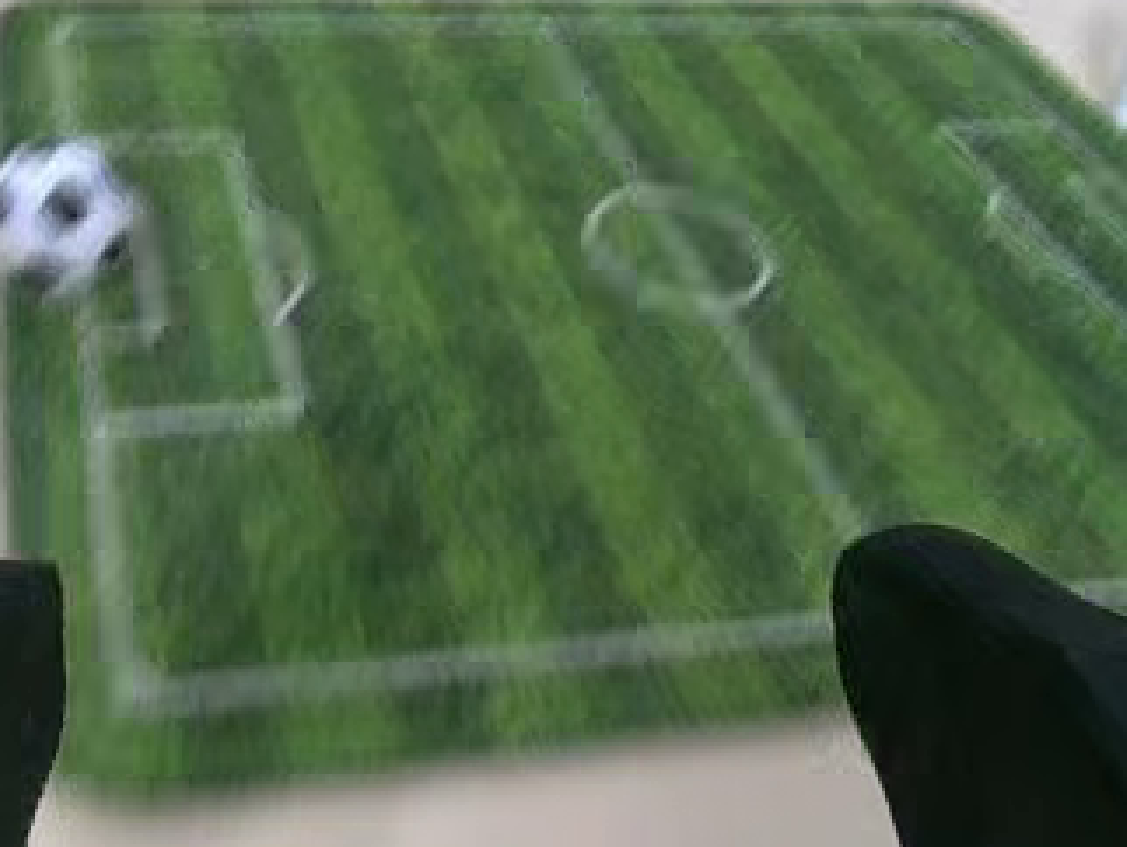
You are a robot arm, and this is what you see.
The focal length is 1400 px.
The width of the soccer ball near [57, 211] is 2.2 cm.
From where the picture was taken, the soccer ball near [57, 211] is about 21.0 cm away.
